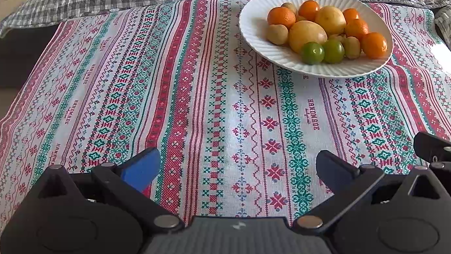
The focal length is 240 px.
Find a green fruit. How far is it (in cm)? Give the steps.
Position in the image: (311, 53)
Endpoints: (300, 53), (324, 53)
Size in pixels = 324 - 300 = 24 px
Actual size ~ 2.7 cm
Distance from the camera = focal length * actual size / size in pixels = 240 * 2.7 / 24 = 27.0 cm
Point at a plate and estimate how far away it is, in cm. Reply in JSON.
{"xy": [254, 14], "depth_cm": 32.7}
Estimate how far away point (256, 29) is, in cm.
30.9
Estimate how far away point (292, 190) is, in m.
0.21
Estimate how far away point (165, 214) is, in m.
0.06
